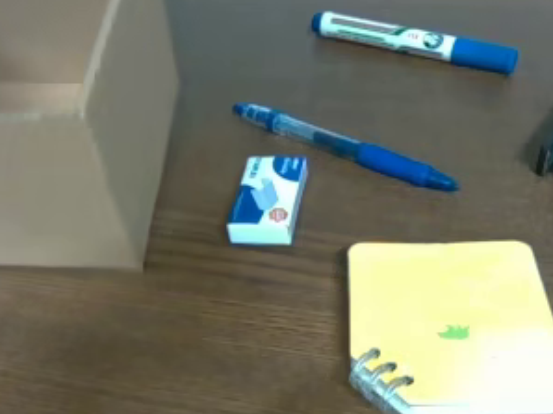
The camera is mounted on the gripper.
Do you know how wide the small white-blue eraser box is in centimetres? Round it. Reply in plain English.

To fit around the small white-blue eraser box, the fingers should spread 3 cm.

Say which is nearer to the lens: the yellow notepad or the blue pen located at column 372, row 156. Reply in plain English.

Comparing how far the yellow notepad and the blue pen located at column 372, row 156 are from the camera, the nearer is the yellow notepad.

